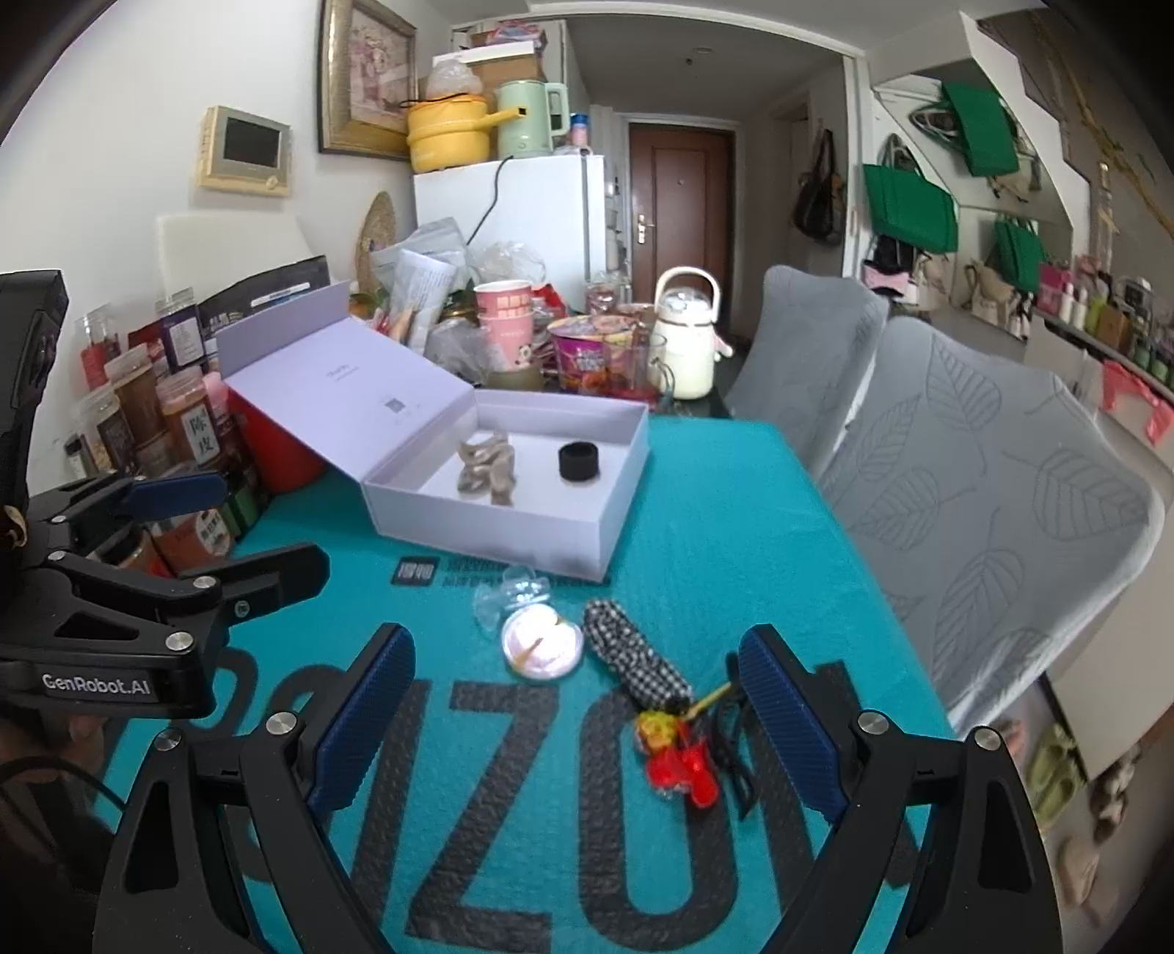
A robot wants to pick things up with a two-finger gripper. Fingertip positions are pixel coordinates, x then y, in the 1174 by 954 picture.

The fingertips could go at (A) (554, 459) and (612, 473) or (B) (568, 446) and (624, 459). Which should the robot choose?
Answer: A

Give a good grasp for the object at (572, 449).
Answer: [[550, 470], [608, 467]]

